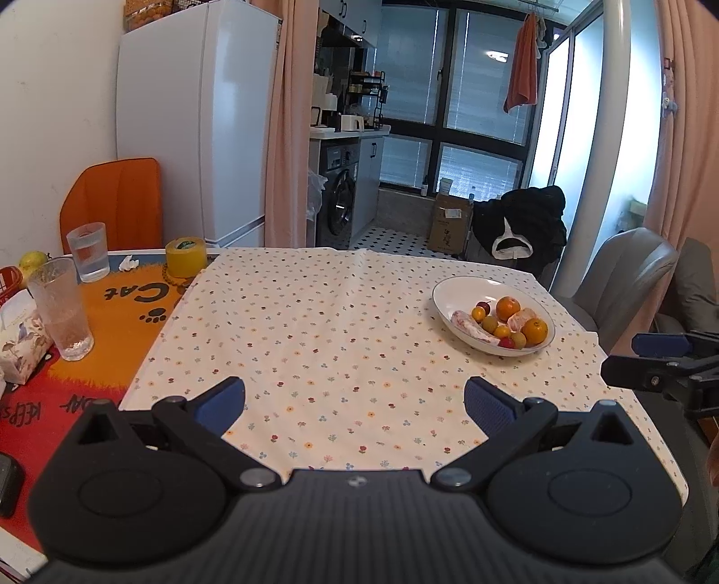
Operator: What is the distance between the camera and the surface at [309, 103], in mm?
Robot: about 1237 mm
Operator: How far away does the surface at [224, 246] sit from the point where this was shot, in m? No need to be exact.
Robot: about 1.12 m
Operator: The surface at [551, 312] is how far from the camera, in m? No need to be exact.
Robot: about 0.57 m
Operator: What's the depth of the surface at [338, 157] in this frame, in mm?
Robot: about 1851 mm
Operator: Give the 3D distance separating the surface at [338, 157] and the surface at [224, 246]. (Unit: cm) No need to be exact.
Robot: about 105 cm
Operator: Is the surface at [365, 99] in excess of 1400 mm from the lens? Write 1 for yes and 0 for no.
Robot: 1
